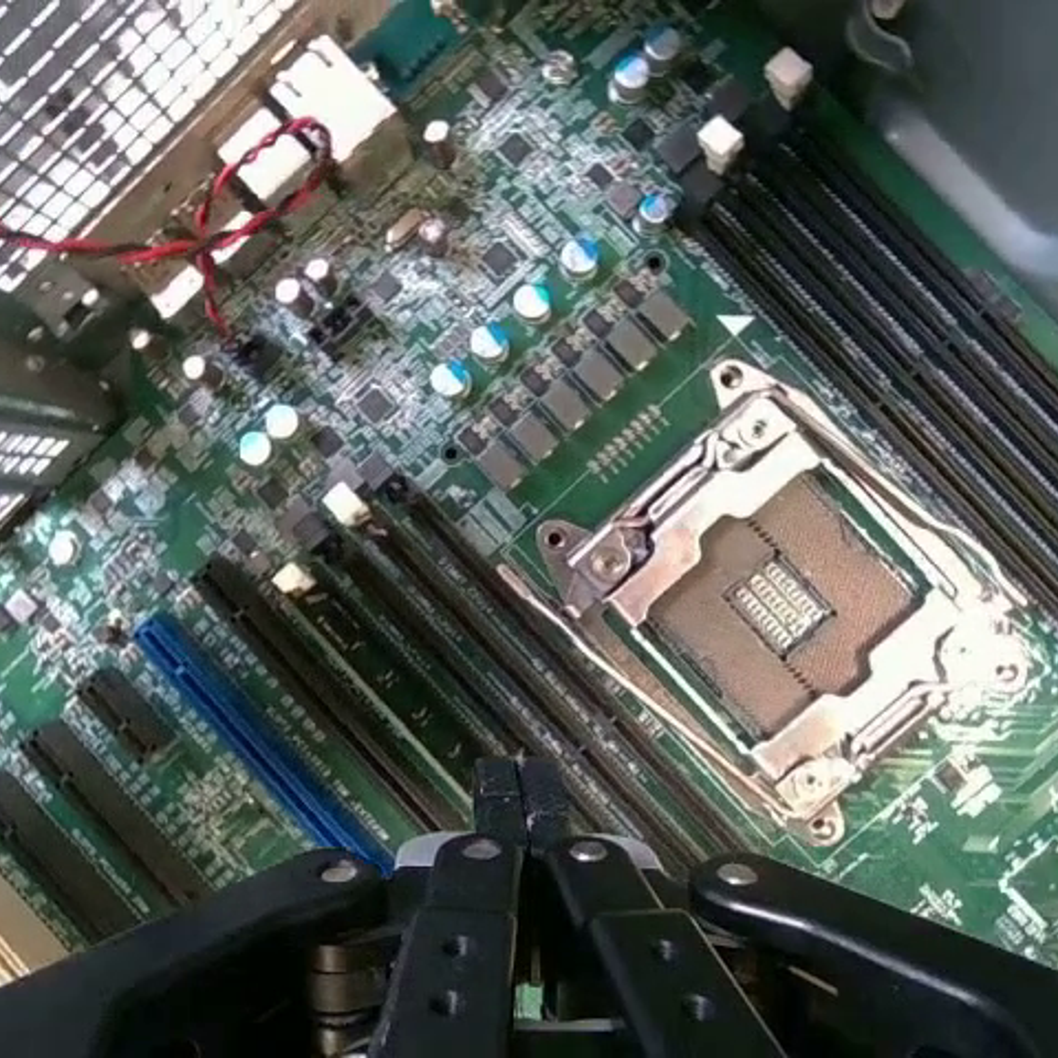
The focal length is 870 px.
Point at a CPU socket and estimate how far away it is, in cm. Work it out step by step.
Pixel: (801, 613)
Edges: (659, 473), (923, 724)
Apparent size = √((923 - 659)² + (724 - 473)²) = 364 px
Actual size ≈ 8.4 cm
Distance from the camera = focal length × actual size / apparent size = 870 × 8.4 / 364 = 20.1 cm
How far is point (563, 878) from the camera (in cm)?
10.6
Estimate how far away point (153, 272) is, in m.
0.202
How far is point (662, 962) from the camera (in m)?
0.083
